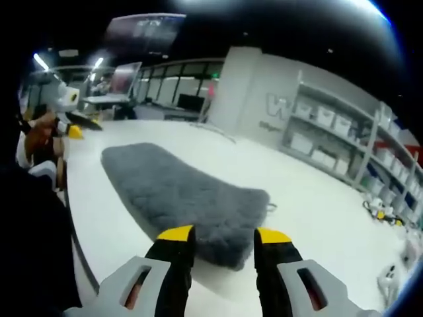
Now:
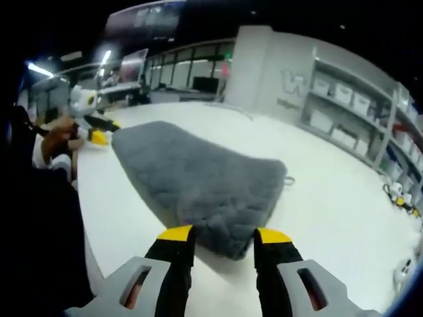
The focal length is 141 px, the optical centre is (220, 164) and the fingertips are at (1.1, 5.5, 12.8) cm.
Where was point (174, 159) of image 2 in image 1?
[166, 184]
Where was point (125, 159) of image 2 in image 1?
[116, 179]
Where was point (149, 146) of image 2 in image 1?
[140, 168]
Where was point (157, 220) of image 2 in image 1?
[149, 240]
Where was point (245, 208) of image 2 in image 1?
[239, 227]
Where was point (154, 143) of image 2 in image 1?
[144, 165]
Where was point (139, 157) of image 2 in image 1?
[132, 180]
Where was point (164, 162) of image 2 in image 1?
[157, 186]
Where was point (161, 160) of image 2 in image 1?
[154, 184]
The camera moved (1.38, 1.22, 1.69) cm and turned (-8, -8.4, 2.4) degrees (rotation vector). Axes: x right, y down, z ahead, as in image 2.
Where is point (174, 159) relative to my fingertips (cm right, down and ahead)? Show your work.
In image 1: (166, 184)
Lens distortion: too large to triangulate
Depth by eye ≈ 20.1 cm
Right of the camera ≈ -6.8 cm
Down from the camera ≈ -0.8 cm
Offset = (right, down, depth) - fingertips = (-6.8, -0.8, 20.1) - (1.1, 5.5, 12.8) = (-7.9, -6.3, 7.3) cm
If I closed now, would that point be between the fingertips? no
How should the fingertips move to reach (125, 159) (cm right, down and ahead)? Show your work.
In image 1: (116, 179)
Lens distortion: too large to triangulate
Depth by eye ≈ 20.4 cm
Right of the camera ≈ -16.5 cm
Down from the camera ≈ -0.9 cm
Offset = (right, down, depth) - fingertips = (-16.5, -0.9, 20.4) - (1.1, 5.5, 12.8) = (-17.6, -6.4, 7.6) cm
If I closed now, would that point be between the fingertips? no
